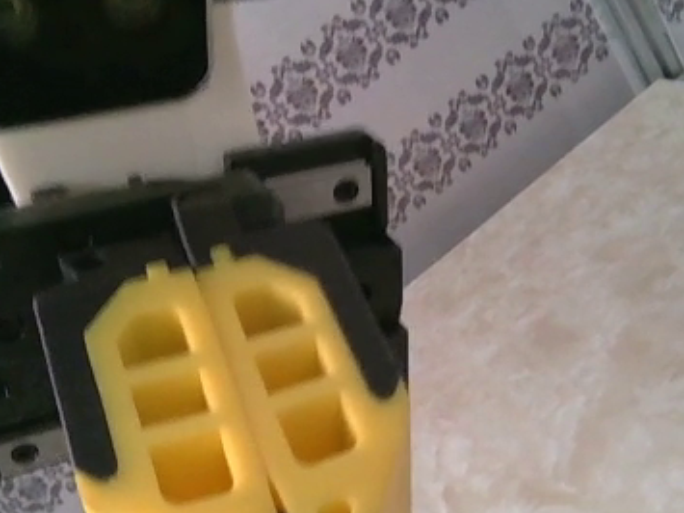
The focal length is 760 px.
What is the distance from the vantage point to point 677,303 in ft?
1.65

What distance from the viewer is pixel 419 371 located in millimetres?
629

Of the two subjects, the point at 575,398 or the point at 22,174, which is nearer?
the point at 22,174

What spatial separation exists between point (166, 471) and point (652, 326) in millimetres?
458

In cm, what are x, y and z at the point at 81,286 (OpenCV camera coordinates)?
(-4.3, 0.5, 12.4)

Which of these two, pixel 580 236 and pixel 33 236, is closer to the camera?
pixel 33 236

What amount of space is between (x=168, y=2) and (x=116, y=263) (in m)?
0.04

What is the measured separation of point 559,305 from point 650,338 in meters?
0.10

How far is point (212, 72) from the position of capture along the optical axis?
142 millimetres

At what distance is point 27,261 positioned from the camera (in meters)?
0.14

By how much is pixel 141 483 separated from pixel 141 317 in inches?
1.13

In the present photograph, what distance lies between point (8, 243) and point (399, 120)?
65.6 cm

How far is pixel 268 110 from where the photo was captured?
0.73m

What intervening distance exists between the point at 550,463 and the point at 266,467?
0.40 meters

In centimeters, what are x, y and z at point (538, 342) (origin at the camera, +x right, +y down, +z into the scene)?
(14.6, 6.4, 56.3)

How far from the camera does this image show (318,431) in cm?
11.4

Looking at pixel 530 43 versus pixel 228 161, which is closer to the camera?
pixel 228 161

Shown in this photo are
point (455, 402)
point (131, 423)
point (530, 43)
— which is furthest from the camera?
point (530, 43)

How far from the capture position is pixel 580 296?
22.51 inches

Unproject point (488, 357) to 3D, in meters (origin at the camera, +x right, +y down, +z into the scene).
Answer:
(0.113, 0.079, 0.585)

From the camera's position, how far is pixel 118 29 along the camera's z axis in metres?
0.12

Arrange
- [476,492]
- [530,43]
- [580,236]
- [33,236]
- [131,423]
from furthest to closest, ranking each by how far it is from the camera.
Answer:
1. [530,43]
2. [580,236]
3. [476,492]
4. [33,236]
5. [131,423]

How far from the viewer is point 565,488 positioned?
1.438 ft
